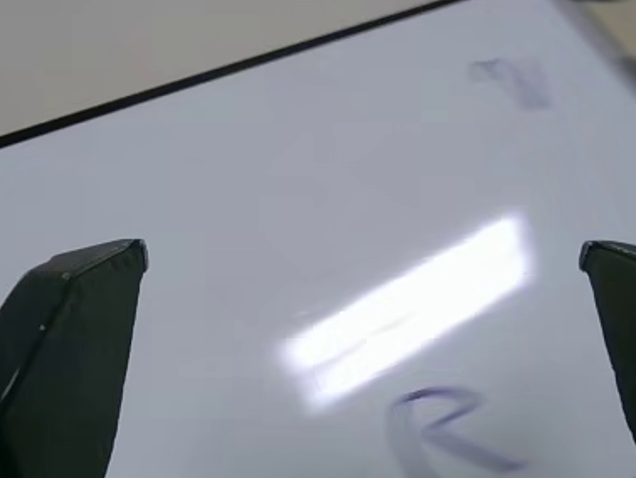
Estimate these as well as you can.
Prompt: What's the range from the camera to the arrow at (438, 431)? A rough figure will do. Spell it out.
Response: Twenty-four centimetres

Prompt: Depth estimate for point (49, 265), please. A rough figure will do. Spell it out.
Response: Eight centimetres

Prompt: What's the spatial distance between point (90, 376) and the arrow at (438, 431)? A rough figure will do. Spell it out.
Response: Nineteen centimetres

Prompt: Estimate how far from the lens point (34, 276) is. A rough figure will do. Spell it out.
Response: Eight centimetres

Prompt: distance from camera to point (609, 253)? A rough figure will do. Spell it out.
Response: Ten centimetres

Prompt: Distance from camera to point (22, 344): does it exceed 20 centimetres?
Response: No

